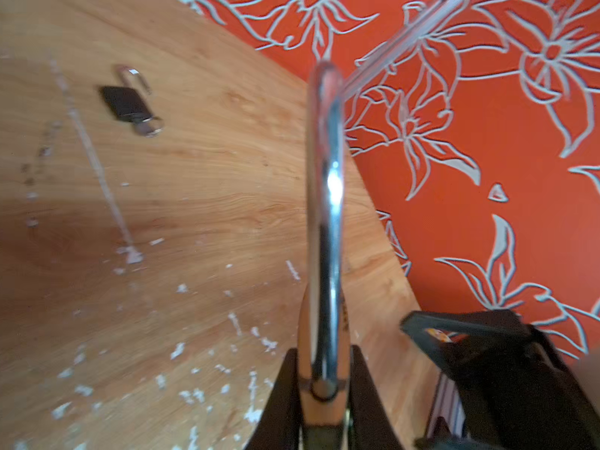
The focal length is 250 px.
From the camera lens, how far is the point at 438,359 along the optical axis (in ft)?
0.585

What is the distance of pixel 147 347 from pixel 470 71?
2.464ft

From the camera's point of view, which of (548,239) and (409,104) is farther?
(409,104)

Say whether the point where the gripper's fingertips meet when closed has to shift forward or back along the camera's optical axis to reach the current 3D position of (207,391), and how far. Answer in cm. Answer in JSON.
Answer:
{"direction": "forward", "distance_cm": 11.3}

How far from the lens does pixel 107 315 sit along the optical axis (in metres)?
0.184

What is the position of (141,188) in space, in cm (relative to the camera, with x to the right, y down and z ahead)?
(-13.8, -3.1, 23.4)

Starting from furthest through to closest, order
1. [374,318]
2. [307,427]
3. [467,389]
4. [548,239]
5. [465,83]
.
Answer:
1. [465,83]
2. [548,239]
3. [374,318]
4. [467,389]
5. [307,427]

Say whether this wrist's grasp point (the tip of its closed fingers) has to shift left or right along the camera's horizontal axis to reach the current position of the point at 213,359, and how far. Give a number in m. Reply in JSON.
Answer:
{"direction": "left", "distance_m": 0.078}

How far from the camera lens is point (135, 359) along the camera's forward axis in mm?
186

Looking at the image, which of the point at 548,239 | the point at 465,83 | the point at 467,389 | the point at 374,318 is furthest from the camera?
the point at 465,83

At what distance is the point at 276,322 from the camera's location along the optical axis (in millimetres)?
281

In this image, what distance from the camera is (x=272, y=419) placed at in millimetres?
64

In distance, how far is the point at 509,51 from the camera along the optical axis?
0.503 metres

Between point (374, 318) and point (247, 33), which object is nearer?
point (374, 318)

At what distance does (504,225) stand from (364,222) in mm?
318

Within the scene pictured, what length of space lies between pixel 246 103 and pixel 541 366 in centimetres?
43.5

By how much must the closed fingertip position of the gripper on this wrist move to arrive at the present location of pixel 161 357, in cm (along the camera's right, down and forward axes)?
(-10.7, 4.2, 10.1)

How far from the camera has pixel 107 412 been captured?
0.548ft

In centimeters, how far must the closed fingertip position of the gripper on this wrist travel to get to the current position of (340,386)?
3.3

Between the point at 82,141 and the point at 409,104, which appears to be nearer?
the point at 82,141

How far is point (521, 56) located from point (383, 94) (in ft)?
1.006

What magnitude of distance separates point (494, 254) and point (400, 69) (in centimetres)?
50.1

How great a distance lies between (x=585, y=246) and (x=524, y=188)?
0.149 metres

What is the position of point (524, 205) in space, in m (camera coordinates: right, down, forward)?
(0.492, -0.039, 0.509)

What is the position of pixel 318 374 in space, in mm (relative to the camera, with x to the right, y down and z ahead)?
(5, 33, 61)

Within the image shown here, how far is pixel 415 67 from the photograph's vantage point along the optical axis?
2.052 ft

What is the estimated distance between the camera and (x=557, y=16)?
0.451 metres
